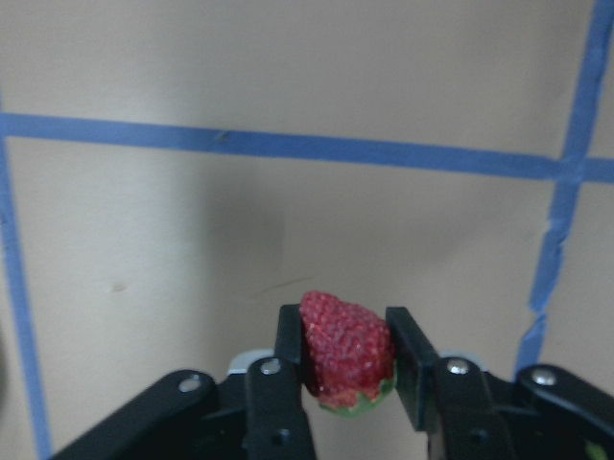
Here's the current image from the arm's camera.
**What is the distance between the spot at pixel 595,15 and the spot at pixel 63,245, measured point to point (m)?**
0.233 m

**camera-to-spot at pixel 165,142 minus camera-to-spot at pixel 163,437 (m)?**
0.093 m

**Distance from camera: which is greater, the spot at pixel 595,15 or the spot at pixel 386,347?**
The spot at pixel 595,15

**What depth would a depth sensor at the camera report for the spot at pixel 63,245 (m)?**
0.202 m

